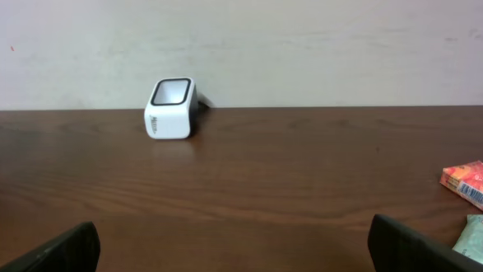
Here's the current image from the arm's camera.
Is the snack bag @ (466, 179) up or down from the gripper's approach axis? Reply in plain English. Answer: In gripper coordinates, the vertical direction toward the snack bag @ (466, 179) is down.
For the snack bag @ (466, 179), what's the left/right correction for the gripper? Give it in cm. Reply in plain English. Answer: The left/right displacement of the snack bag @ (466, 179) relative to the tool tip is 29.4 centimetres to the right.
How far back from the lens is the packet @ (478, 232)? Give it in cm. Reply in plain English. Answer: In this image, the depth of the packet @ (478, 232) is roughly 26.4 centimetres.
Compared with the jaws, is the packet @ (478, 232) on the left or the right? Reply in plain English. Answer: With respect to the fingers, the packet @ (478, 232) is located on the right.
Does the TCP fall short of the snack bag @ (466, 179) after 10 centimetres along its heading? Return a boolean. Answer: true
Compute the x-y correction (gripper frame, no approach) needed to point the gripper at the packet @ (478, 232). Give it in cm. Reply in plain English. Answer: Aligning the claw with the packet @ (478, 232) in the end effector's frame takes 24.9 centimetres to the right and 11.8 centimetres down.
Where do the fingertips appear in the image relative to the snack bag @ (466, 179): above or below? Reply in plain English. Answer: In the image, the fingertips are below the snack bag @ (466, 179).
